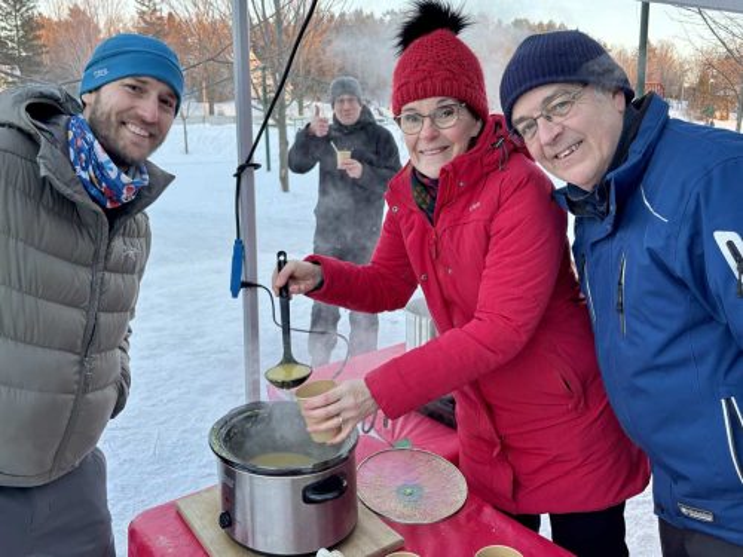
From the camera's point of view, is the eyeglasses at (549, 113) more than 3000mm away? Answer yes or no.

No

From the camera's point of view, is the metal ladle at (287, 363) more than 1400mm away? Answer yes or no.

Yes

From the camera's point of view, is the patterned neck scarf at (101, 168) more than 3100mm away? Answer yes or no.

No

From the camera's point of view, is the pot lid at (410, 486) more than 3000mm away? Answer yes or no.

No

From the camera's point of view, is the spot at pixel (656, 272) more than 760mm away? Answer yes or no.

Yes

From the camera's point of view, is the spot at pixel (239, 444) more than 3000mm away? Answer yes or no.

No

